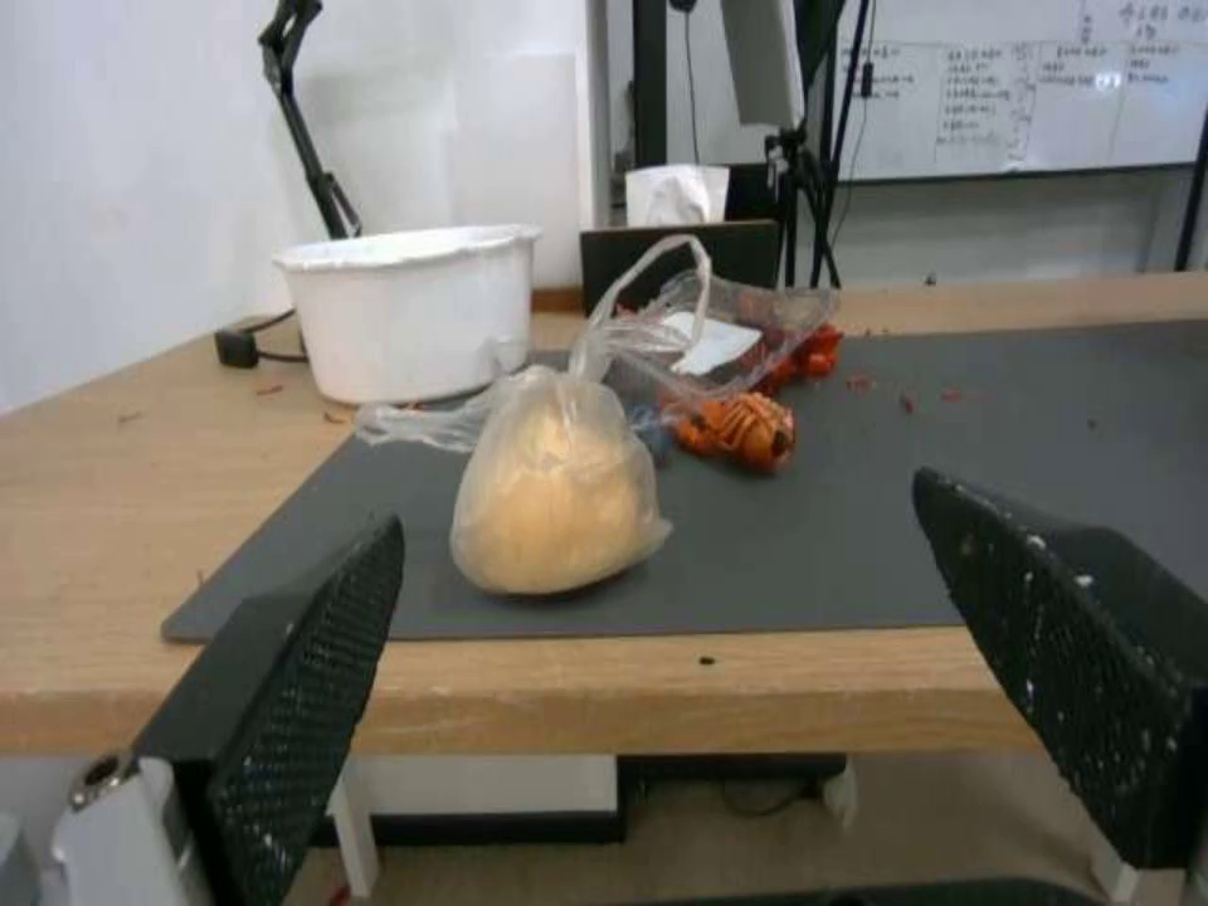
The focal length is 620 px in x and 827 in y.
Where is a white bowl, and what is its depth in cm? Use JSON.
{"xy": [413, 316], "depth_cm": 46.6}
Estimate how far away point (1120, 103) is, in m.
2.30
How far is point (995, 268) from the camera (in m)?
2.69
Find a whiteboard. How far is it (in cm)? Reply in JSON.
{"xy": [988, 86], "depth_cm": 228.5}
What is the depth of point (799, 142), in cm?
189.7
